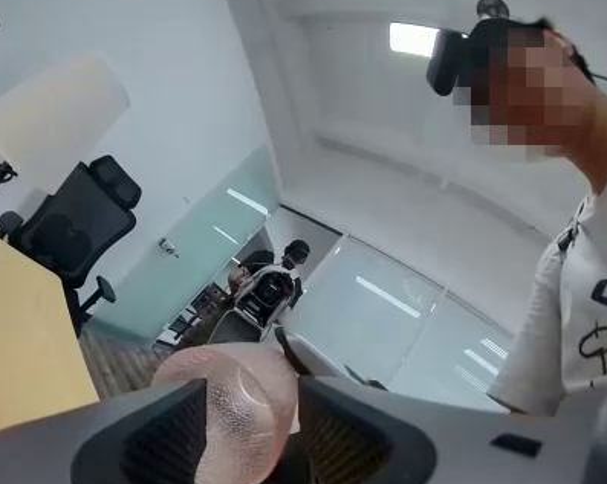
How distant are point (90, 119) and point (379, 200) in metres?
2.709

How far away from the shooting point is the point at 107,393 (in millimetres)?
970

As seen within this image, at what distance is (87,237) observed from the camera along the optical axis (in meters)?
0.902

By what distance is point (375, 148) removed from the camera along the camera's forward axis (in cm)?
268.4

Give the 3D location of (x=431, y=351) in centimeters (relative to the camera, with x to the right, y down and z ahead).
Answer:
(111.2, 87.5, 176.7)

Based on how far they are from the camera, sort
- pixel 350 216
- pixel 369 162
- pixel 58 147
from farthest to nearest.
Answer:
pixel 369 162, pixel 350 216, pixel 58 147

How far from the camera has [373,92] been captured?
89.26 inches

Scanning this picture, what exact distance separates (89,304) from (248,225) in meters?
1.823

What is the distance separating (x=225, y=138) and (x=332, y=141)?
1568mm

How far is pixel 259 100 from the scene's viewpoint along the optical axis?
1918 millimetres

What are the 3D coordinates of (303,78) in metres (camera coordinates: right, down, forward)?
(0.076, -1.807, 2.353)

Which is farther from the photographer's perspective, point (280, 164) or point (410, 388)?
point (280, 164)

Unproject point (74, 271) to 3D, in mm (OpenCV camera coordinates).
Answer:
(-1212, 127, 846)

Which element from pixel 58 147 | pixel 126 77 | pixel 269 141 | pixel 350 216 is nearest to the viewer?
pixel 58 147

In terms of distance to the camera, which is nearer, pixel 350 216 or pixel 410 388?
pixel 410 388

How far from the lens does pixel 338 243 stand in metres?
2.395

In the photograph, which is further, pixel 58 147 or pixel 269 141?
pixel 269 141

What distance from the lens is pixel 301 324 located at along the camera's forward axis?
1973 millimetres

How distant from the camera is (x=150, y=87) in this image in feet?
3.646

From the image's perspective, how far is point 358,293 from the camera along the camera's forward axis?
2.095 meters

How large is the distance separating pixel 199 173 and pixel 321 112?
1.839m

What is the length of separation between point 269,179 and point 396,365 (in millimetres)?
2155

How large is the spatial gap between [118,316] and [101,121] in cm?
200.7
